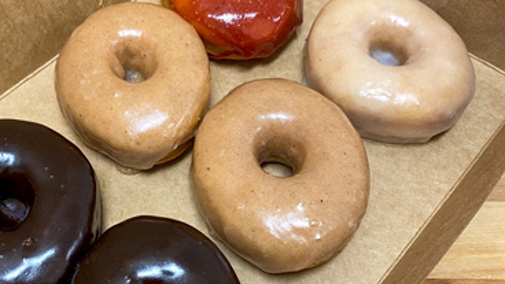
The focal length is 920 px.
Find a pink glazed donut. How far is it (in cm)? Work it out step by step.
Pixel: (389, 65)
Opposite edges: (317, 17), (461, 114)
Size in pixels = √((461 - 317)² + (114 - 17)²) = 174 px
Actual size ≈ 8.2 cm
Distance = focal length × actual size / size in pixels = 920 × 8.2 / 174 = 43.4 cm
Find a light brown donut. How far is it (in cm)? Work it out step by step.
Pixel: (268, 198)
Opposite edges: (242, 85), (317, 264)
Size in pixels = √((317 - 242)² + (264 - 85)²) = 194 px
Actual size ≈ 8.5 cm
Distance = focal length × actual size / size in pixels = 920 × 8.5 / 194 = 40.3 cm
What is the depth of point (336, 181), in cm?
39.8
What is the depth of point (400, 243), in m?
0.420
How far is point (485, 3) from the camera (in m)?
0.439
